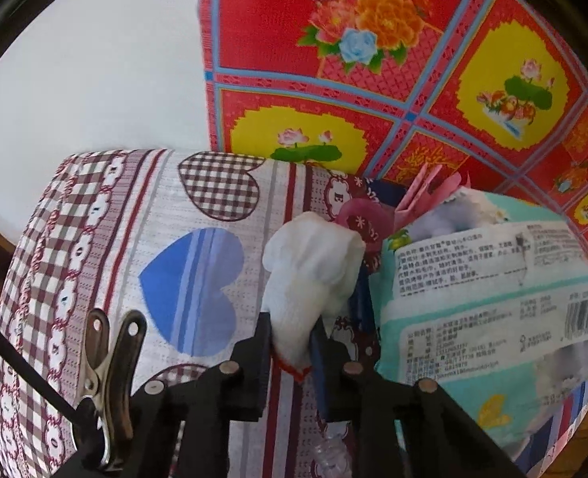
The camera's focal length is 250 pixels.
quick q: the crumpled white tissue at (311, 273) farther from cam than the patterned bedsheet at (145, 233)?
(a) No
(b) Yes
a
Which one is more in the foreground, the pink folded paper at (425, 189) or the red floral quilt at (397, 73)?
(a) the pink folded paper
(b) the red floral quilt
b
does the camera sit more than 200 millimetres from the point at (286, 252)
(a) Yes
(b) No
b
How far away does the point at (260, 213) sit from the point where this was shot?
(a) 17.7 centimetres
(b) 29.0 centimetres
a
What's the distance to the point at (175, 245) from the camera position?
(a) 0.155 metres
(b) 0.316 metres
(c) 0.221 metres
a
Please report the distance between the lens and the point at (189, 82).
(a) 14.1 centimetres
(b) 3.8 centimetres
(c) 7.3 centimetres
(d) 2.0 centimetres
a
